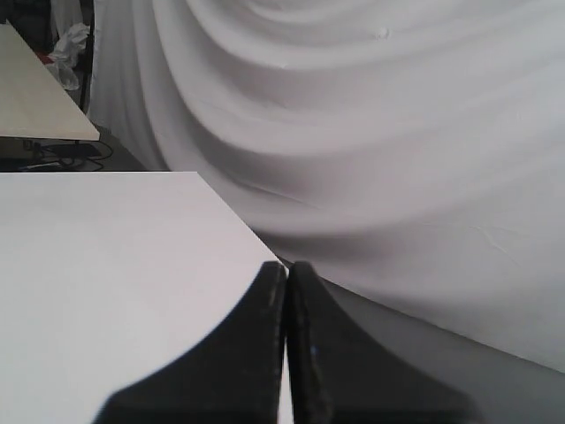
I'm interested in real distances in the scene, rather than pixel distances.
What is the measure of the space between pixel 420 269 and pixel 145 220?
1.962 ft

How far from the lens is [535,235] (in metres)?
0.772

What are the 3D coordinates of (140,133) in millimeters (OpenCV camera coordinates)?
(-558, -309, 1700)

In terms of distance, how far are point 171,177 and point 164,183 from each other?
0.050 m

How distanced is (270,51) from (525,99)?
0.609m

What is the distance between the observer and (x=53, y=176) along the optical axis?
3.158 ft

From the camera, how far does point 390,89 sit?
2.996 ft

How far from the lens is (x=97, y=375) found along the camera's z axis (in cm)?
59.0

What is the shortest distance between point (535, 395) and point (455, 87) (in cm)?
58.2

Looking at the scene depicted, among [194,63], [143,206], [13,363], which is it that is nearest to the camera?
[13,363]

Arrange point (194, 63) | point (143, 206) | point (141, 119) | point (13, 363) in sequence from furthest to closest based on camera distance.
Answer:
point (141, 119) > point (194, 63) > point (143, 206) > point (13, 363)

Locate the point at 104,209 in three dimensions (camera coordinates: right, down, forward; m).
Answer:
(-0.373, -0.006, 0.918)

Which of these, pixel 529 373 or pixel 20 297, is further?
pixel 529 373

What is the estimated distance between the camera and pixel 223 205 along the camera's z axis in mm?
1086

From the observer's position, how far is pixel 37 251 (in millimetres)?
751

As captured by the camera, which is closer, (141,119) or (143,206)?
(143,206)

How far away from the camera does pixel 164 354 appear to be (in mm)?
654

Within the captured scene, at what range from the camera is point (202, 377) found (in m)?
0.063

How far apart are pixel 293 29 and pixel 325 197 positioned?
415 mm

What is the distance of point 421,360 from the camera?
98.5cm

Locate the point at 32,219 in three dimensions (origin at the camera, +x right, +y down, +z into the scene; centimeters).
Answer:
(-46.6, 1.3, 81.9)

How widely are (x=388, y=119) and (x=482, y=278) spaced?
1.215 feet

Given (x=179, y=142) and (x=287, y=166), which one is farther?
(x=179, y=142)
